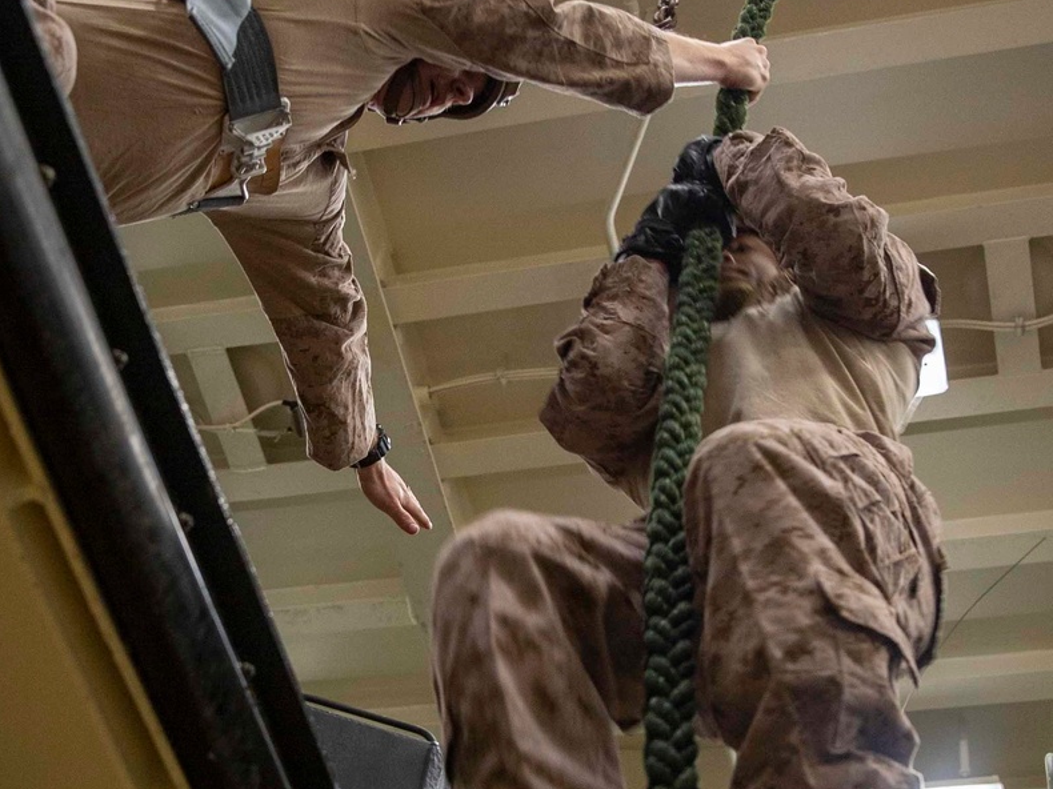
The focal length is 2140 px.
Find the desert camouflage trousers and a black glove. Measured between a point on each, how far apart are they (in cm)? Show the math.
Desert camouflage trousers: pixel (763, 649), depth ≈ 228.2 cm
Black glove: pixel (680, 217), depth ≈ 281.7 cm
Gap across the image ≈ 56.6 cm
Depth gap = 281.7 - 228.2 = 53.5 cm
Total distance = √(gap across the image² + depth gap²) = √(56.6² + 53.5²) = 77.9 cm
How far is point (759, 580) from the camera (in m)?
2.328
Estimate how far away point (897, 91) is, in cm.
439.3
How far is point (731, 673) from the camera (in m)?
2.300
